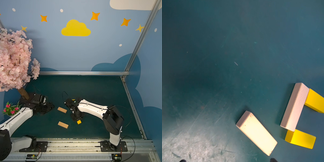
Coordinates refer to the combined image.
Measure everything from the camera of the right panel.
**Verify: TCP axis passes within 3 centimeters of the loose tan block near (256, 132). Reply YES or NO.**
NO

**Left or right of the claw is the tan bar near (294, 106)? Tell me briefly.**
Relative to the gripper, the tan bar near (294, 106) is on the right.

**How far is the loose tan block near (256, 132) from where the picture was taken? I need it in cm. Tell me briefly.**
From the lens, the loose tan block near (256, 132) is about 17.2 centimeters away.

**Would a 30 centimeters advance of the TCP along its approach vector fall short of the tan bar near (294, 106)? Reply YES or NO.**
NO

